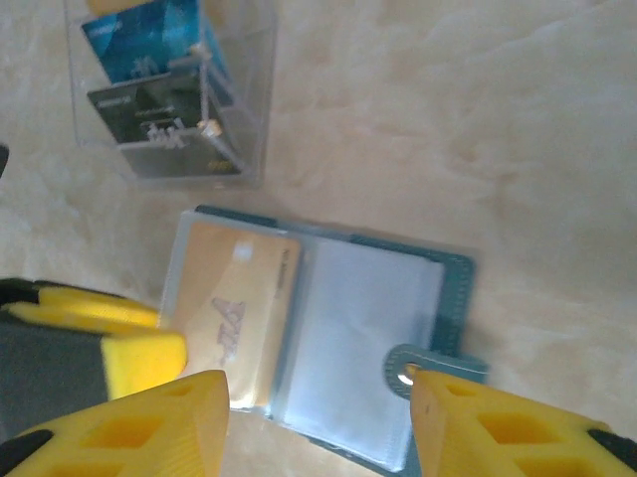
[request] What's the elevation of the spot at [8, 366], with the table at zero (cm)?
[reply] Its height is 11.3 centimeters.
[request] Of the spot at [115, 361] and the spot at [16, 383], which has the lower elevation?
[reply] It's the spot at [115, 361].
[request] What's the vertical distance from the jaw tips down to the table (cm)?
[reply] The drop is 9.3 centimeters.
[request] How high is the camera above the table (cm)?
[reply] The camera is at 17.9 centimeters.
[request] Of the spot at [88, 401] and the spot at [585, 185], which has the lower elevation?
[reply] The spot at [585, 185] is lower.
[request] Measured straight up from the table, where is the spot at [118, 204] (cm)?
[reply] It's 0.0 centimeters up.
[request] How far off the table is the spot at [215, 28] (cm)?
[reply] Its height is 3.9 centimeters.
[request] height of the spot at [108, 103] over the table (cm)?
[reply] Its height is 4.3 centimeters.
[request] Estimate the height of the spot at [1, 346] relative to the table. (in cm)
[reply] It's 11.5 centimeters up.
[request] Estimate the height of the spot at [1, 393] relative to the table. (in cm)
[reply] Its height is 11.3 centimeters.
